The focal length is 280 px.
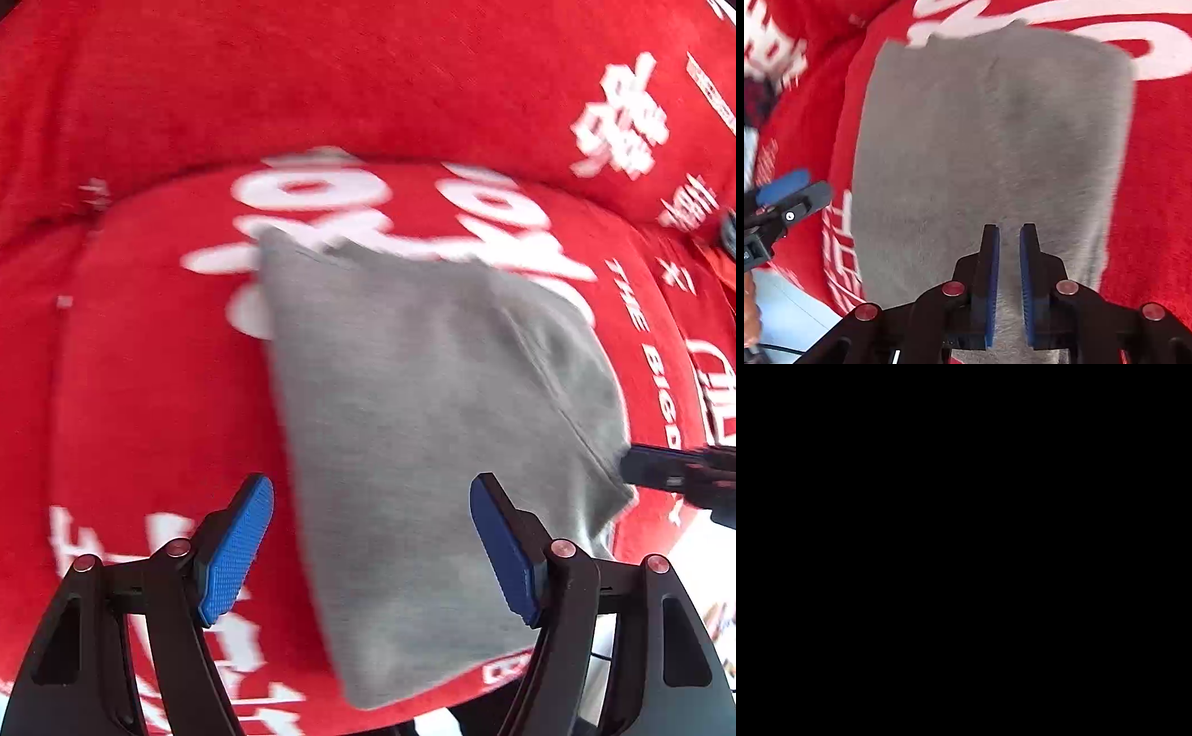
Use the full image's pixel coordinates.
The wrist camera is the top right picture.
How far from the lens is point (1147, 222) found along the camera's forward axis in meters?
0.167

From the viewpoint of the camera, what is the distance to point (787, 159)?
1.717 ft

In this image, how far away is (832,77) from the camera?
1.601ft

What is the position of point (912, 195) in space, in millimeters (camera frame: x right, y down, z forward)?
(-44, 11, 221)

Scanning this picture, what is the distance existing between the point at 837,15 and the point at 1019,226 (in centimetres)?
48.5

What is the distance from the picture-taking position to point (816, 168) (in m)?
0.478

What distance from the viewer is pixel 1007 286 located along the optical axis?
0.576 feet

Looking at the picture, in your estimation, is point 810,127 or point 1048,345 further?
point 810,127

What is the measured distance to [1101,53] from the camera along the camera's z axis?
0.160 metres

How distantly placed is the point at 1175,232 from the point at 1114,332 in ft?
0.473

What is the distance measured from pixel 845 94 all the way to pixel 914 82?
253 millimetres

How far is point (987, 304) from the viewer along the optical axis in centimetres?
8.0

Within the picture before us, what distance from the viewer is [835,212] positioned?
0.391 meters

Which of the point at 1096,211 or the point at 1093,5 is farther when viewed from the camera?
the point at 1093,5

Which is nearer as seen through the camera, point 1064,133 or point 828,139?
point 1064,133

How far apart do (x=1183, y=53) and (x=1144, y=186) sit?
0.383 feet

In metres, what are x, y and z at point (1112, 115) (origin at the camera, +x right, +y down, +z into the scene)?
(0.084, -0.038, 0.148)

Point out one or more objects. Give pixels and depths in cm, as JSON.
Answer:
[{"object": "grey garment", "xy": [987, 142], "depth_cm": 19.0}]
